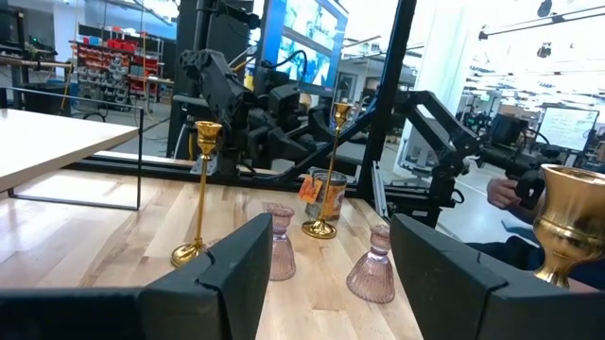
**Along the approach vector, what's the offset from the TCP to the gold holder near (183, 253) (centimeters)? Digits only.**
21.3

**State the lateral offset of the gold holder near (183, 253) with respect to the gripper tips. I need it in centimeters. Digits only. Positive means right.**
-15.6

